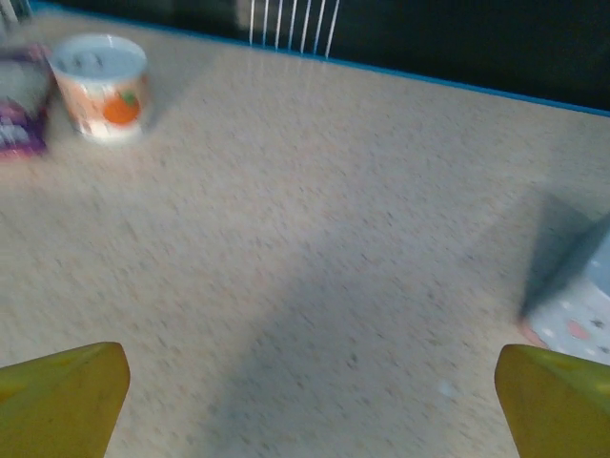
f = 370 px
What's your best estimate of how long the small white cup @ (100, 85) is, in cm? 9.6 cm
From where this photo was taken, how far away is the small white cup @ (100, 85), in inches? 11.6 in
